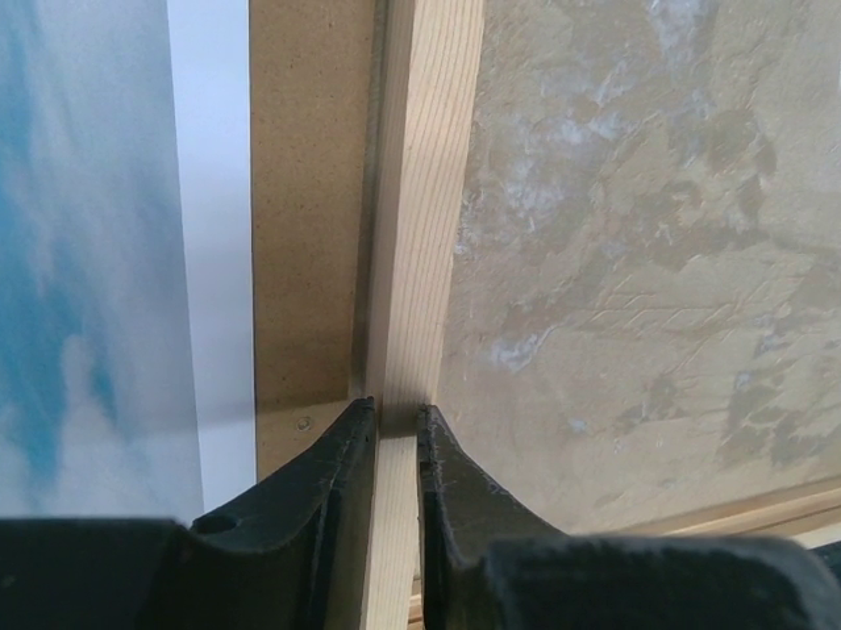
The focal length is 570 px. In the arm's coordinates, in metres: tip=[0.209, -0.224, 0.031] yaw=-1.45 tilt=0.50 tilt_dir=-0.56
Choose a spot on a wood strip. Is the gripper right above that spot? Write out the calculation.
Wood strip: at (434, 29)
Where the gripper would land: (391, 406)
Error right in the image ≈ 0.011 m
Error up in the image ≈ 0.089 m
Image right, in the arm's axes = (cos(yaw), sin(yaw)) = (cos(-1.45), sin(-1.45)) = (0.121, -0.993)
Image up, in the arm's axes = (-sin(yaw), cos(yaw)) = (0.993, 0.121)
Move = error right × image right + error up × image up = 0.011 × (0.121, -0.993) + 0.089 × (0.993, 0.121) = (0.090, 0.000) m
Goal = tip + move = (0.209, -0.224) + (0.090, 0.000) = (0.299, -0.224) m
Distance to move = √(0.090² + 0.000²) = 0.090 m
Lined up (within 0.02 m)? 0.090 ≥ 0.02, so no
